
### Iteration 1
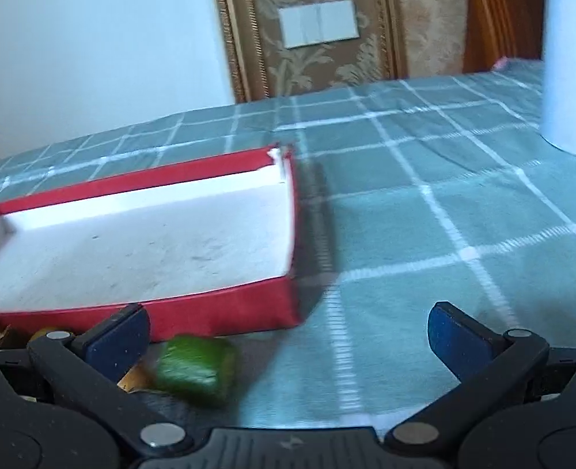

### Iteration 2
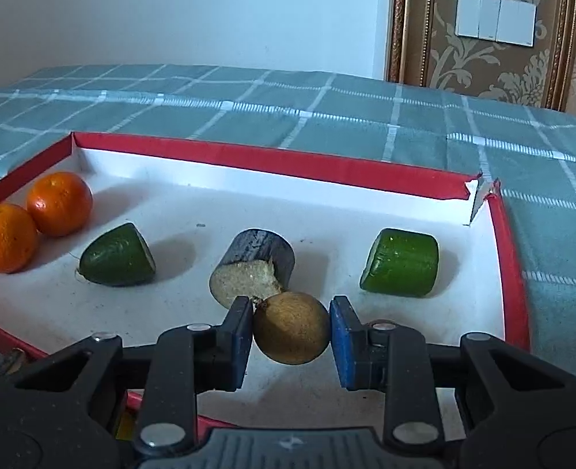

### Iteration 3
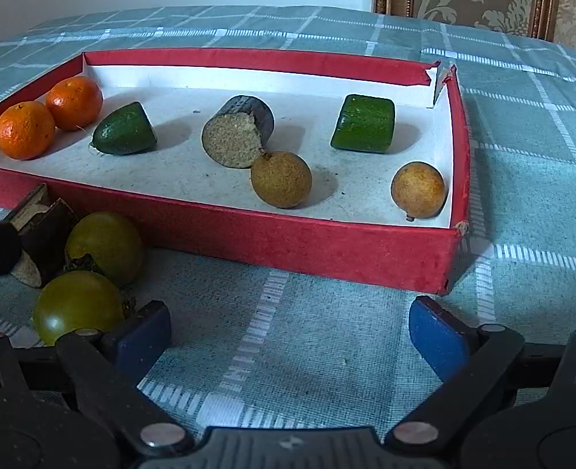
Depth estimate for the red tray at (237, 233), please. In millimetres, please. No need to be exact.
168

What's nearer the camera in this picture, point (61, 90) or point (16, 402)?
point (16, 402)

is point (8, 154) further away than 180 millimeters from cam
Yes.

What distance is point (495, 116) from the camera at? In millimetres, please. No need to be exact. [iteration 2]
456

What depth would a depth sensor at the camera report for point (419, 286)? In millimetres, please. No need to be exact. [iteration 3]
167

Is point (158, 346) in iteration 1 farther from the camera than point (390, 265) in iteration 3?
Yes.

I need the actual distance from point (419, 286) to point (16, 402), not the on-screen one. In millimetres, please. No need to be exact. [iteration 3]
146

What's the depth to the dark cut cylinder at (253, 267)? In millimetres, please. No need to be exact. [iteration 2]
187

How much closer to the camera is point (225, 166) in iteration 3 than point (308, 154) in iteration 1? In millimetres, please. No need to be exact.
198

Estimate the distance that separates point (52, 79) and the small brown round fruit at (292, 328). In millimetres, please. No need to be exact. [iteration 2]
666

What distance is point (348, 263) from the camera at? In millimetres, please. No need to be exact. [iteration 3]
166

